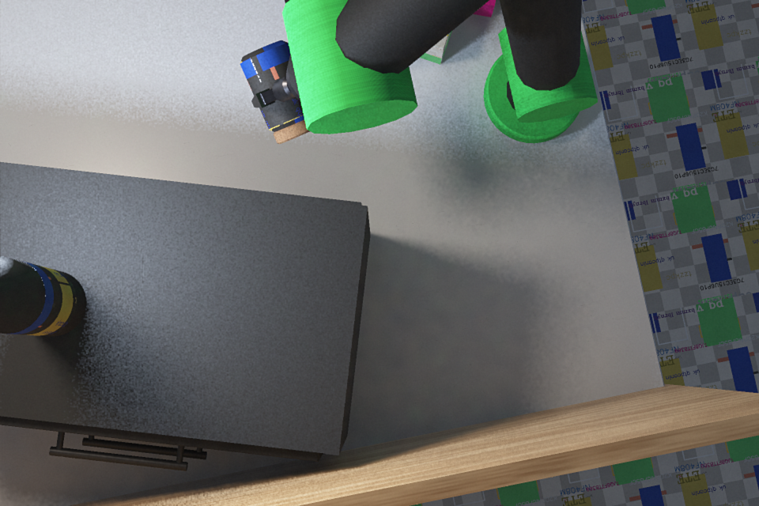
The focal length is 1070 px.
Judging by eye, the jar at pixel (264, 78) is 1.2 m from the camera.
From where the picture was taken, the surface at (323, 5) is about 1.0 m away.
The surface at (485, 334) is at a depth of 1.5 m.
Of the surface at (609, 101) and the surface at (287, 282), the one in front from the camera's view is the surface at (287, 282).
The surface at (367, 185) sits 1.5 m from the camera.
